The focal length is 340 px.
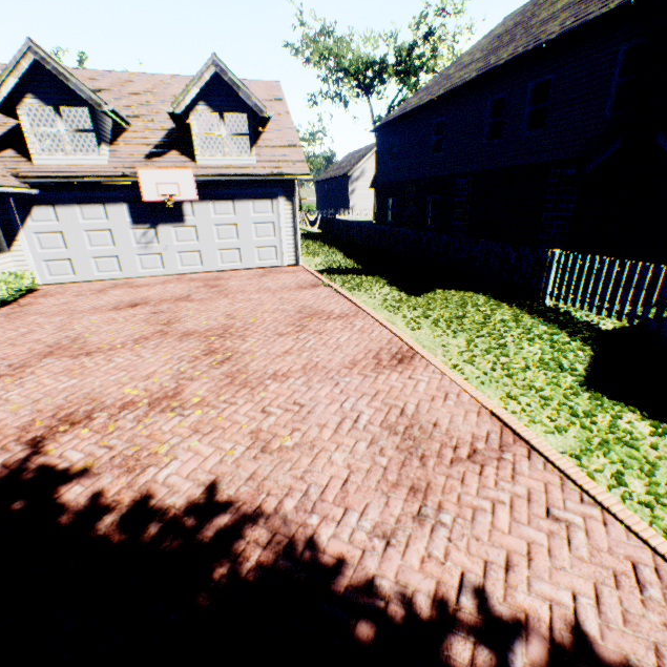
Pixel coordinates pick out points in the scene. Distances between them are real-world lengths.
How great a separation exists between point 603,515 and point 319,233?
87.9ft

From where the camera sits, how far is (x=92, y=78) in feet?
45.5

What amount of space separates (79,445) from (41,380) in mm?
2388

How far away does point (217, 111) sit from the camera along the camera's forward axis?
38.9 feet

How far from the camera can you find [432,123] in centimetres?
1708

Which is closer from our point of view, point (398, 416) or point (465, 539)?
point (465, 539)

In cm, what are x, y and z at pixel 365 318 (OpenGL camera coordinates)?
(78, 36, -827)

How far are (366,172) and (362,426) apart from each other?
167ft

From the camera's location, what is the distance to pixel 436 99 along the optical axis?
15857 millimetres

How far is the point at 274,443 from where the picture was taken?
4.35 m

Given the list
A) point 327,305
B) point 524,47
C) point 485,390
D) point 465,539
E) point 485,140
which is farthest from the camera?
point 485,140

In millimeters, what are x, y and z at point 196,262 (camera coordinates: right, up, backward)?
(-5371, 2810, -13215)

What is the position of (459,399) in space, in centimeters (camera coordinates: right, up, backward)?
(195, -102, -519)

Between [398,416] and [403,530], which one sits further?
[398,416]

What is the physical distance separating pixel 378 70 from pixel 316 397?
42.7 meters

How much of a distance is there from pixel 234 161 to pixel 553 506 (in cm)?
1360

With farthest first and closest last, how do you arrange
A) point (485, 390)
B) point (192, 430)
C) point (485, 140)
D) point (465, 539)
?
point (485, 140) → point (485, 390) → point (192, 430) → point (465, 539)

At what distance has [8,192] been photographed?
31.1ft

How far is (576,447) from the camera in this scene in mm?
4362

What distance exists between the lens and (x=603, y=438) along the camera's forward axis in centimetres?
443

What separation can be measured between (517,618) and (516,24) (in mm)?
21540

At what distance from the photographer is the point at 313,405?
199 inches
